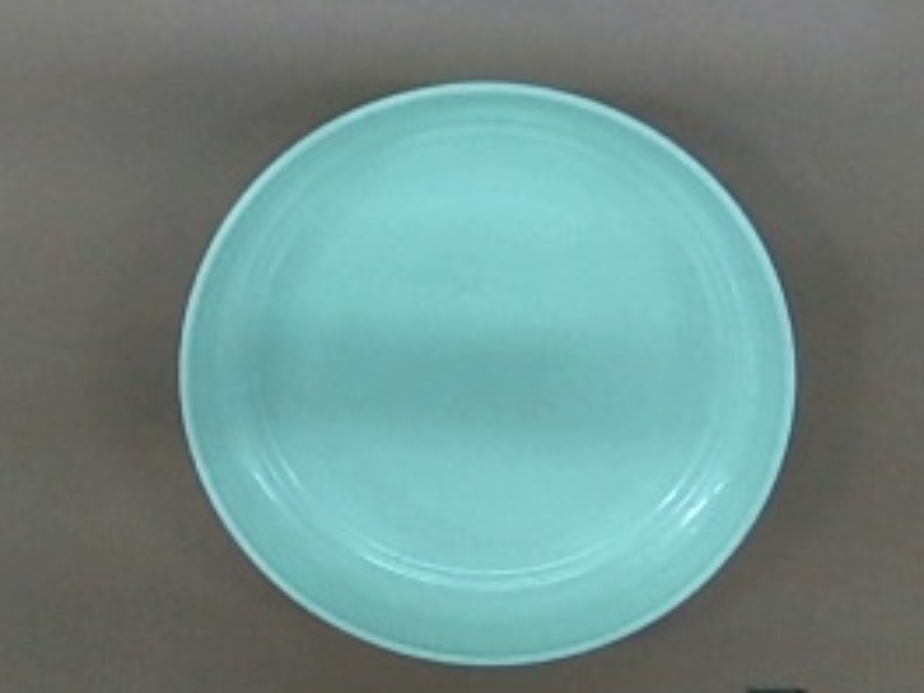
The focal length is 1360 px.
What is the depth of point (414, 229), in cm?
44.7
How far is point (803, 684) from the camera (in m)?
0.482
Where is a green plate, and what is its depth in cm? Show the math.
Pixel: (484, 351)
Edge pixels: (183, 374), (792, 374)
Size in the image = 792 - 183 = 609 px
True size: about 19.6 cm
Depth = focal length * true size / size in the image = 1360 * 19.6 / 609 = 43.8 cm
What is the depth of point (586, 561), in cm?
46.6
